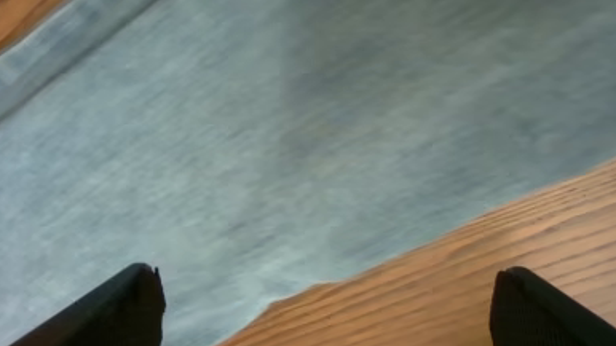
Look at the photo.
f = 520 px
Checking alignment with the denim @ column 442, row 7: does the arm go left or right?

Right!

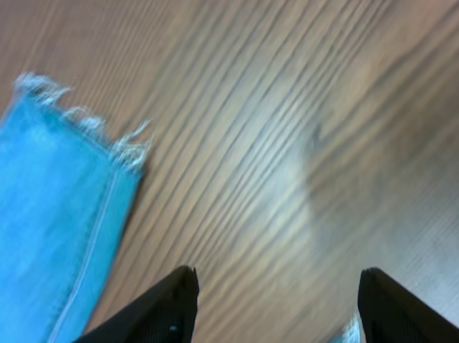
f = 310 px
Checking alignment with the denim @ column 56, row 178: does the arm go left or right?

Left!

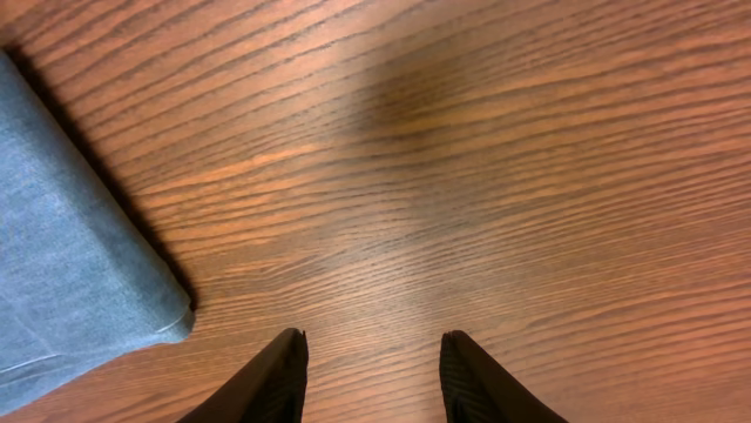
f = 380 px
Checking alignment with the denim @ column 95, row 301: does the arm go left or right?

Left!

